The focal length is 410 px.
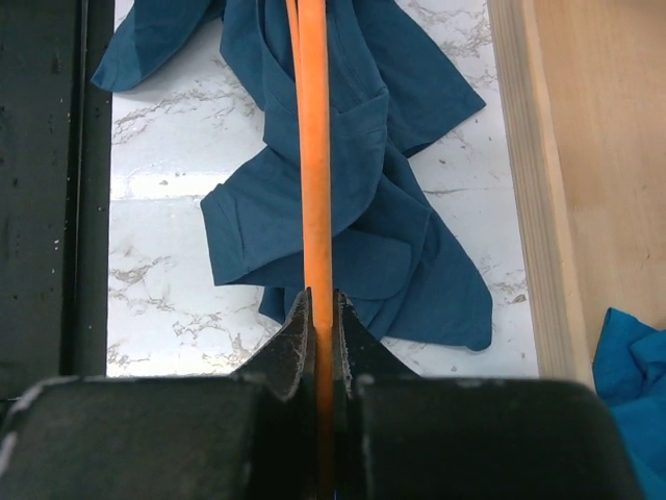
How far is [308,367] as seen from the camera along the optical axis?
85mm

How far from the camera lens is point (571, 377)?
1.137ft

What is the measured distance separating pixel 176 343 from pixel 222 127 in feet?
0.667

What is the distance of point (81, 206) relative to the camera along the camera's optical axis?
36.7 cm

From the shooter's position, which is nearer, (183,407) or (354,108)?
(183,407)

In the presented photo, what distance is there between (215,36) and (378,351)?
40.4 centimetres

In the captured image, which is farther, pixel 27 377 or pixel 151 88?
pixel 151 88

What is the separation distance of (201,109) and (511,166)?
0.313 m

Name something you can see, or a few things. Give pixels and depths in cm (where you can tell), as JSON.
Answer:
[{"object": "t-shirt", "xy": [395, 240], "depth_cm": 34.5}, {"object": "hanger", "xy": [314, 156]}]

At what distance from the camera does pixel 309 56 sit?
3.50 inches

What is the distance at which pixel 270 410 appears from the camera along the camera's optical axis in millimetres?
41

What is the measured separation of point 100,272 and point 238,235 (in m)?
0.161

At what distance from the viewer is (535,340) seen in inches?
15.44

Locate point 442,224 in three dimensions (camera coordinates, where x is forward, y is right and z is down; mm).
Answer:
(381, 104, -25)

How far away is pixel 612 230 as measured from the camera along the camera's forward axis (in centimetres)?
41.4

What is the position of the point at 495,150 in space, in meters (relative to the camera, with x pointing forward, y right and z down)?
(0.417, 0.169, -0.103)

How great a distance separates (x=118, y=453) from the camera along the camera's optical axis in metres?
0.031

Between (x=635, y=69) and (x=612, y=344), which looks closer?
(x=612, y=344)
